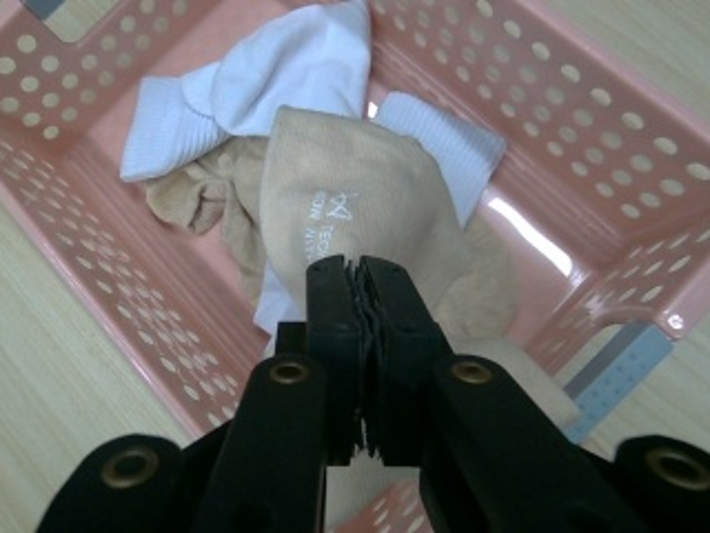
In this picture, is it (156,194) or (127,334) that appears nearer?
(127,334)

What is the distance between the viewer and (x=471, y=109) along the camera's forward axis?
0.267m

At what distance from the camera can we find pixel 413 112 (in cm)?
25.8

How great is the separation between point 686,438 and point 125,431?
284 mm

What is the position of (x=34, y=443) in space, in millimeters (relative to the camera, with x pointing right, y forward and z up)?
(-183, 257, -101)

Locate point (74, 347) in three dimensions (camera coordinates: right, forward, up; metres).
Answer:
(-0.163, 0.264, -0.047)

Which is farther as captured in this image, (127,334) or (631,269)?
(631,269)

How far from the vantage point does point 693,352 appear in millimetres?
249

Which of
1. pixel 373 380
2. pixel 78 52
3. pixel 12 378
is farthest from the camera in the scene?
pixel 12 378

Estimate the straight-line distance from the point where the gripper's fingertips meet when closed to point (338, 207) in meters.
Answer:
0.039

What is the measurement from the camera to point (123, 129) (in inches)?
11.14

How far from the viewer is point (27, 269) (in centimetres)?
27.3

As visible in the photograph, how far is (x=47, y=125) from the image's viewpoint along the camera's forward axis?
258mm

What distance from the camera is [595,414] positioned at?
16.7 centimetres

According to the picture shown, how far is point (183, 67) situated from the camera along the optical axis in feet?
0.940

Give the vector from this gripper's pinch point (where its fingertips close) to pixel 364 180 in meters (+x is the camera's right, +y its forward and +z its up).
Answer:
(0.005, 0.038, 0.035)

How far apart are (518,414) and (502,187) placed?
0.702ft

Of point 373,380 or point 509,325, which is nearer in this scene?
point 373,380

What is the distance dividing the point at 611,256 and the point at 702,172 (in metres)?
0.067

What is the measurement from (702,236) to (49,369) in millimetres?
321

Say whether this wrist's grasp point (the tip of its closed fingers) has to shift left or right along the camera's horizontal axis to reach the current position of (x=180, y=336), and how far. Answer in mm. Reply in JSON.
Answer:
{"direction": "left", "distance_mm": 82}

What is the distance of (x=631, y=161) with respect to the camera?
0.212 m

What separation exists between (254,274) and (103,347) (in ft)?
0.333

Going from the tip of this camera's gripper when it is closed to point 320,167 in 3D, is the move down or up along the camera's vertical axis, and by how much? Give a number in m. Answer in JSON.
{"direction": "up", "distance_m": 0.040}

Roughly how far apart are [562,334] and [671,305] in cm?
5.6

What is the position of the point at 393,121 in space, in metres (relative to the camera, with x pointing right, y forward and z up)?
(0.020, 0.256, 0.076)

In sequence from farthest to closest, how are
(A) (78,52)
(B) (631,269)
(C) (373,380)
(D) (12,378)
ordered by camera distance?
(D) (12,378)
(A) (78,52)
(B) (631,269)
(C) (373,380)
